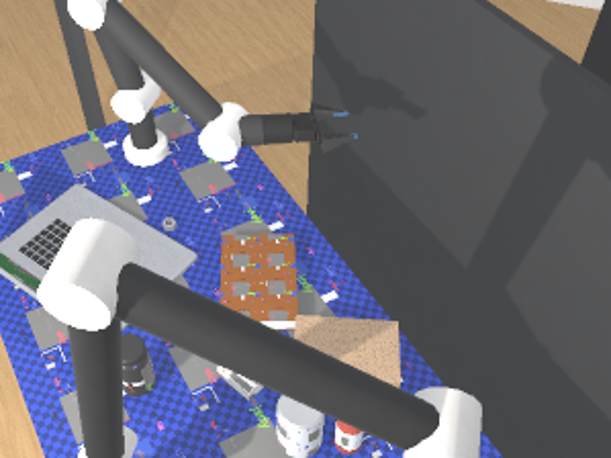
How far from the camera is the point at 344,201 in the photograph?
2116 millimetres

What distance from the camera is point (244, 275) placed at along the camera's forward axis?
1379 millimetres

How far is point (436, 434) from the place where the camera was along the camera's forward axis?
0.709 metres

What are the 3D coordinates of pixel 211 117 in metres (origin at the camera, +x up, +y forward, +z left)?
(0.210, 1.360, 0.179)

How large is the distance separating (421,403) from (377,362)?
504 mm

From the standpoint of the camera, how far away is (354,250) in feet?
7.149

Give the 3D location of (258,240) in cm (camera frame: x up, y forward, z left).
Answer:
(-2.3, 144.1, 9.5)

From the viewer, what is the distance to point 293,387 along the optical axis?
68.0 cm

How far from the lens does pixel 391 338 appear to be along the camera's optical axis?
1.258m

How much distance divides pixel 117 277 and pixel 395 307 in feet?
4.971

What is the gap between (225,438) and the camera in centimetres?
117.9

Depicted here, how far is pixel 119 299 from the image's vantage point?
0.637m

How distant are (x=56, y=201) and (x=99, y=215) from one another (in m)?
0.112

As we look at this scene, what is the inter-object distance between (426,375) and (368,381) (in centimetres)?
60.1

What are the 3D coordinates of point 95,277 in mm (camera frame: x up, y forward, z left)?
(-42, 617, 186)

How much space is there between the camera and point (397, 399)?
70.8cm
